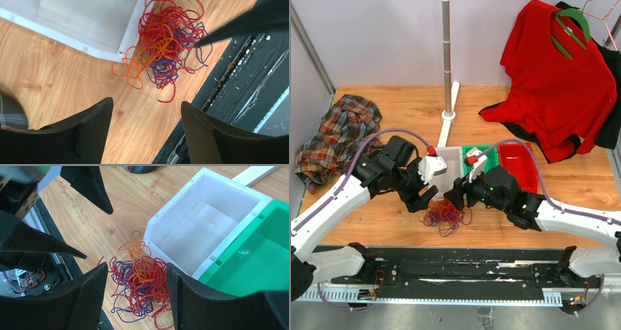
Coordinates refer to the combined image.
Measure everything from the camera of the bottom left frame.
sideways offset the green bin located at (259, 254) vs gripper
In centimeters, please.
21.0 cm right
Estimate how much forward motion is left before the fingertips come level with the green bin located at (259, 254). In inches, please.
2.9 in
